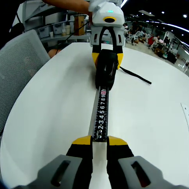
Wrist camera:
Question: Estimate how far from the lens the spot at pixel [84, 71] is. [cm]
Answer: 25.9 centimetres

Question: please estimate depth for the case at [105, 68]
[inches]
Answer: 6.6 inches

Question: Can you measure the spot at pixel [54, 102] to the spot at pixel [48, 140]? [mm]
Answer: 88 millimetres

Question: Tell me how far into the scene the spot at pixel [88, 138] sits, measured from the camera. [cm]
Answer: 9.3 centimetres

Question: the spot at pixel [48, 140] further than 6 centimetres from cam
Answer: Yes

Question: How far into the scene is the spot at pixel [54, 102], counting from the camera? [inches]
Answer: 7.1 inches

